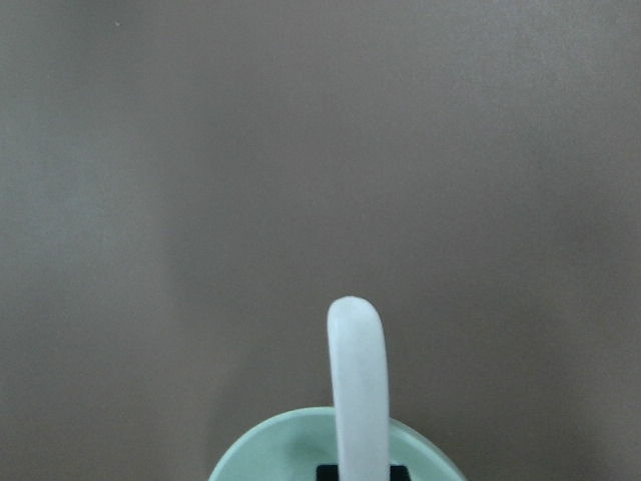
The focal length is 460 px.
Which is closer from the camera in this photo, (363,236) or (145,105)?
(363,236)

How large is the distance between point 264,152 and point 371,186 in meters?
0.070

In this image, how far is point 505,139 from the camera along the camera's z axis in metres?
0.234

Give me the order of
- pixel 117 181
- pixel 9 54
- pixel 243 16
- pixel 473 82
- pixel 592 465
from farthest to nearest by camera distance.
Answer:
1. pixel 9 54
2. pixel 117 181
3. pixel 243 16
4. pixel 473 82
5. pixel 592 465

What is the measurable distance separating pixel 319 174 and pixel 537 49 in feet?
0.422

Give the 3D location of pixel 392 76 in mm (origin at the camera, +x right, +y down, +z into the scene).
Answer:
(39, -90, 257)

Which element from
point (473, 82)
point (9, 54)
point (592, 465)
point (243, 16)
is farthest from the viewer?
point (9, 54)

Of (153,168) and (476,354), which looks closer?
(476,354)

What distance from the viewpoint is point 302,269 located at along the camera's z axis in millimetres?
264

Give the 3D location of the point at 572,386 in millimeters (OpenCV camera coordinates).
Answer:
(115, 68, 213)

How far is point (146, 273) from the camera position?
0.300 metres

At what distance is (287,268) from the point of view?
26.7cm

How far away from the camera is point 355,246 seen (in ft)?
0.835

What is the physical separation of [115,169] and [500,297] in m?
0.258

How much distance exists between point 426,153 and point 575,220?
79 millimetres

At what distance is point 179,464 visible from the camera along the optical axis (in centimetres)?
27.7

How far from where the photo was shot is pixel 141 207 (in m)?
0.307

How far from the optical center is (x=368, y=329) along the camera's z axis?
0.146 metres

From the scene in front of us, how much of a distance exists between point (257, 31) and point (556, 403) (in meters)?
0.265

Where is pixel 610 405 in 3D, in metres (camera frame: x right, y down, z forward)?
(0.130, 0.075, 0.207)

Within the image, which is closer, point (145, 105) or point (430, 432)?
point (430, 432)

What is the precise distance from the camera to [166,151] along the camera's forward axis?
304mm
